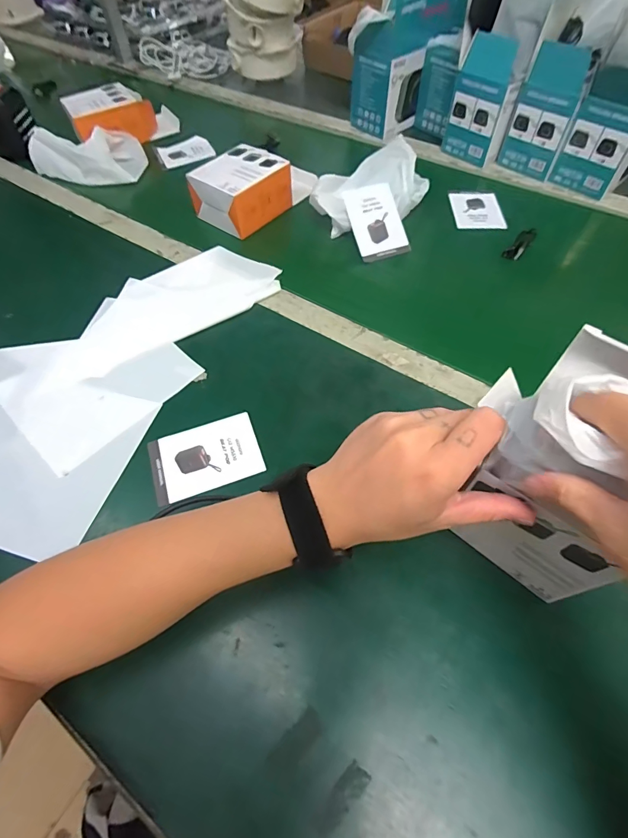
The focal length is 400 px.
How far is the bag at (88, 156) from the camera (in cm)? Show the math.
Endpoints: (29, 156), (147, 156)
Actual size ≈ 19.0 cm
Size in the image = 147 - 29 = 118 px
Distance = focal length * actual size / size in the image = 400 * 19.0 / 118 = 64.4 cm
